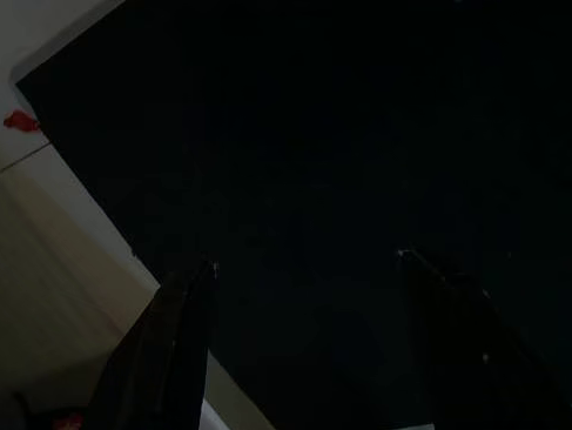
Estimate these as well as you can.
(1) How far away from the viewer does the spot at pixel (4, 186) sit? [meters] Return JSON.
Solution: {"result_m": 0.828}
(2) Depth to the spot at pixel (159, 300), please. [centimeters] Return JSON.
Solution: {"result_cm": 8.6}
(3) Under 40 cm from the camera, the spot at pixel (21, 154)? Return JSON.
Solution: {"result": false}
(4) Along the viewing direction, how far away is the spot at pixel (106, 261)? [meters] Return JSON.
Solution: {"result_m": 0.867}
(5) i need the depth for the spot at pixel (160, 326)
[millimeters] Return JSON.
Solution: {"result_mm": 80}
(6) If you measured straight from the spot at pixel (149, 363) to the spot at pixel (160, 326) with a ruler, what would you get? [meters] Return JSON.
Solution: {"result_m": 0.008}
